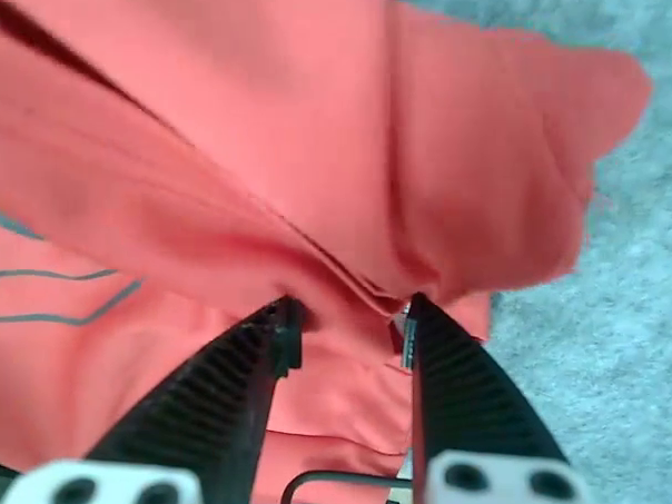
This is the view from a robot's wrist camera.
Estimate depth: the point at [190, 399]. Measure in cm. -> 9.5 cm
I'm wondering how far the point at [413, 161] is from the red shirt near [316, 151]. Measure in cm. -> 2.1 cm
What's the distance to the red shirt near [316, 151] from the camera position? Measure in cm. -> 10.9 cm
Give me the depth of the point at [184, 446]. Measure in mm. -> 84 mm
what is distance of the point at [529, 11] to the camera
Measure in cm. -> 9.2 cm
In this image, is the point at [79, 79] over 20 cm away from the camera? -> no
